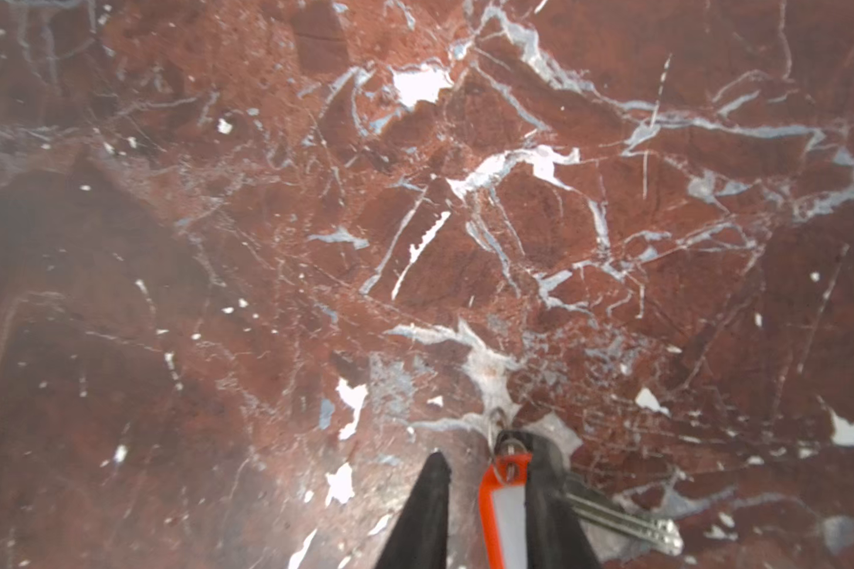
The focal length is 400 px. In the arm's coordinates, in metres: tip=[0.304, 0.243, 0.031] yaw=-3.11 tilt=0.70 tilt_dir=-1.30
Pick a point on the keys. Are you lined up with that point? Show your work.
Keys: at (508, 518)
Spot straight below the gripper: (492, 446)
Gap right in the picture ≈ 0.004 m
Gap up in the picture ≈ -0.017 m
Picture right, in the arm's axes = (cos(yaw), sin(yaw)) = (cos(-3.11), sin(-3.11)) = (-1.000, -0.032)
Picture up, in the arm's axes = (-sin(yaw), cos(yaw)) = (0.032, -1.000)
Move = gap right · picture right + gap up · picture up = 0.004 · (-1.000, -0.032) + (-0.017) · (0.032, -1.000) = (-0.005, 0.017) m
Goal = tip + move = (0.304, 0.243) + (-0.005, 0.017) = (0.299, 0.260) m
Length of the move = √((-0.005)² + 0.017²) = 0.018 m
Lined up (within 0.02 m)? 0.018 < 0.02, so yes
